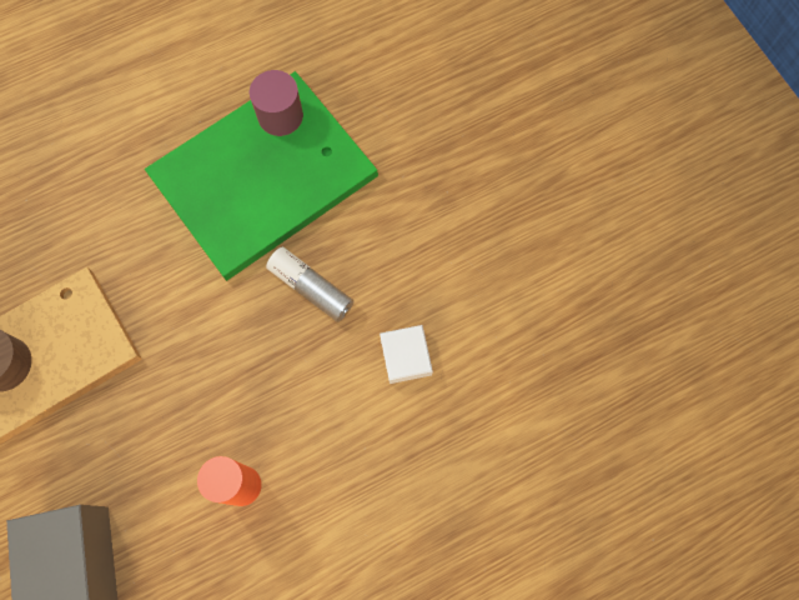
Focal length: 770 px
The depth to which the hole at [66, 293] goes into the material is 0.7 centimetres.
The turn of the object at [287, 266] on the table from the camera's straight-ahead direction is 52°.
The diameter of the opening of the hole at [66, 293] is 0.9 centimetres.
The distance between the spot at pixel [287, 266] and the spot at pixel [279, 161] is 9.3 centimetres.
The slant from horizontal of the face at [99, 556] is 90°.
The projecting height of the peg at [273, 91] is 3.7 centimetres.
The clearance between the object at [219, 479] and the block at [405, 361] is 11.6 centimetres.
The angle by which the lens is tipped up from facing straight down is 17°.
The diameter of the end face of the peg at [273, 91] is 3.7 centimetres.
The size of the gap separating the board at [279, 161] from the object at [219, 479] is 14.2 centimetres.
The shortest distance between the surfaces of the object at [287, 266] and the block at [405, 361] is 3.1 centimetres.
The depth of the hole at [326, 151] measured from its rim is 0.4 centimetres.
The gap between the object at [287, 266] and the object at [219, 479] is 12.3 centimetres.
